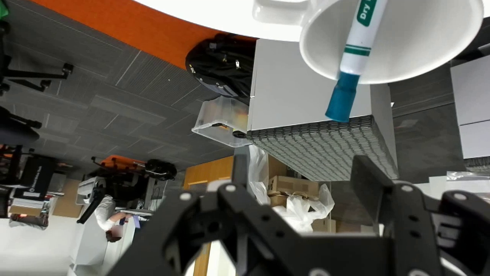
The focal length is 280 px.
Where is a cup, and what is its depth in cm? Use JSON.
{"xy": [413, 50], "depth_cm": 18.5}
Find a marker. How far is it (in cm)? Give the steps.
Position in the image: (354, 57)
Edge pixels: (342, 54), (365, 62)
Size in pixels = √((365 - 342)² + (62 - 54)²) = 24 px
Physical size ≈ 1.6 cm
Depth = focal length · physical size / size in pixels = 280 · 1.6 / 24 = 18.7 cm
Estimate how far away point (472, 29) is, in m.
0.151
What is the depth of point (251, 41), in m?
1.432
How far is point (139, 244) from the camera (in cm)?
8.9
